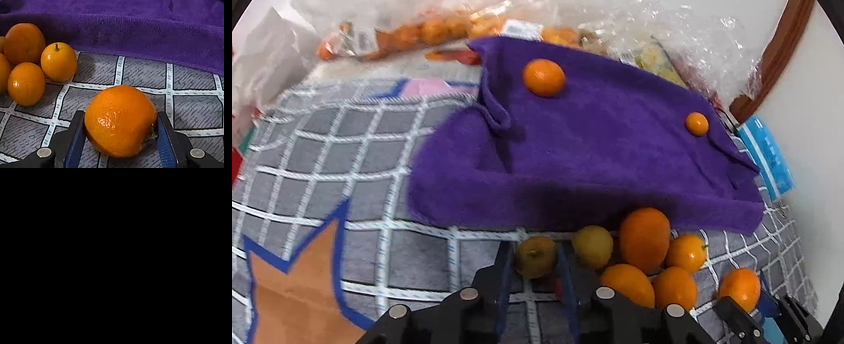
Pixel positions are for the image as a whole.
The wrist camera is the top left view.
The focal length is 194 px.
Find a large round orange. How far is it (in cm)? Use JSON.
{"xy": [120, 120], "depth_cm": 9.6}
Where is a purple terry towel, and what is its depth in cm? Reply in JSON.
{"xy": [133, 4], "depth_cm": 23.0}
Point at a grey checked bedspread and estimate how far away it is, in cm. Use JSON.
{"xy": [211, 104], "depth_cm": 13.0}
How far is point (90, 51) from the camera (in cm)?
17.7
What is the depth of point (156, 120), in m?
0.10
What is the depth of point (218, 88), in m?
0.14
